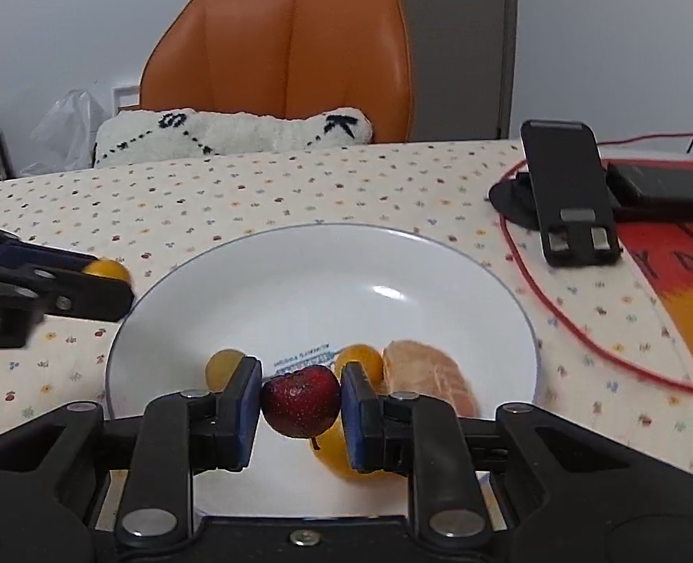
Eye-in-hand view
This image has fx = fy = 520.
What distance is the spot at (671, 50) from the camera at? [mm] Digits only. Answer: 834
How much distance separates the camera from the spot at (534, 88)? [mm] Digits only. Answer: 1531
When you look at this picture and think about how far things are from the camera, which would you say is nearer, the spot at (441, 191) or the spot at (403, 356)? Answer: spot at (403, 356)
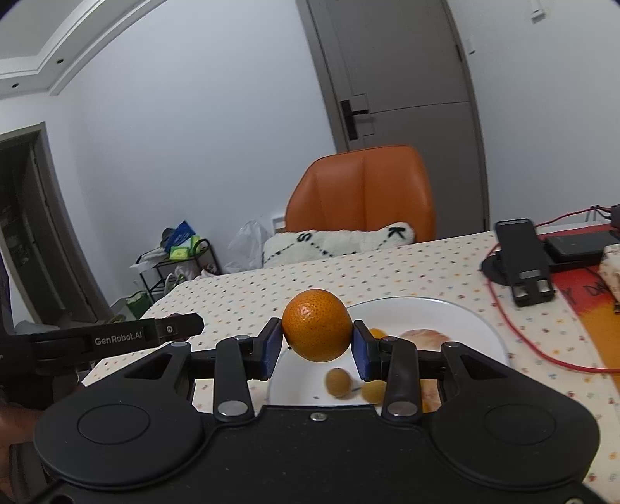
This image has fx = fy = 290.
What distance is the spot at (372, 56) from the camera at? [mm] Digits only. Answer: 1343
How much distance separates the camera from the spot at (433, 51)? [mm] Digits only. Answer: 1266
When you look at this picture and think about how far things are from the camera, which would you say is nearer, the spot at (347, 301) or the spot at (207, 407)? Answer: spot at (207, 407)
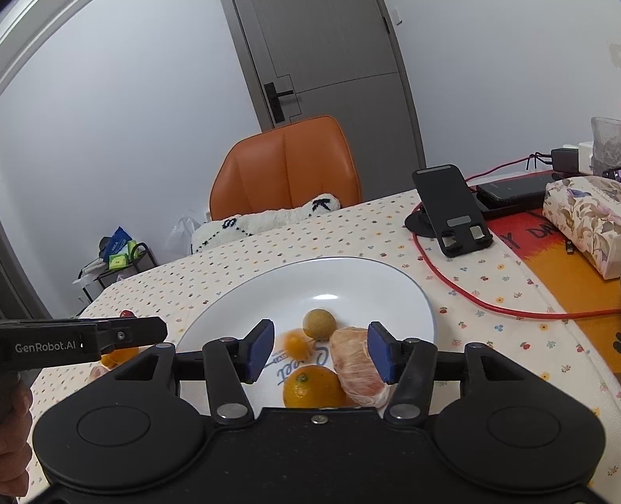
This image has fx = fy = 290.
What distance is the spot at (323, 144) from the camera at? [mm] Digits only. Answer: 709
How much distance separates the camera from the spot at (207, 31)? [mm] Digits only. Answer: 1261
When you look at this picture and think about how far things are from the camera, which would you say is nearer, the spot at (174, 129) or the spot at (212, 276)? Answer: spot at (212, 276)
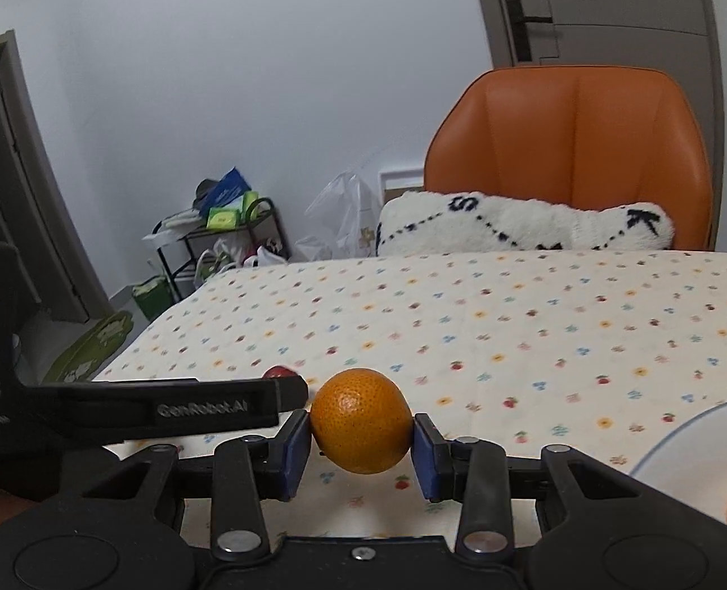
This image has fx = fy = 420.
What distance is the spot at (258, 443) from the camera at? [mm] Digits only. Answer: 101
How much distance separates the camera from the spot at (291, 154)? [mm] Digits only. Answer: 1702
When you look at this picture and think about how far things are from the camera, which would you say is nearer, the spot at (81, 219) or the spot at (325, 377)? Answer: spot at (325, 377)
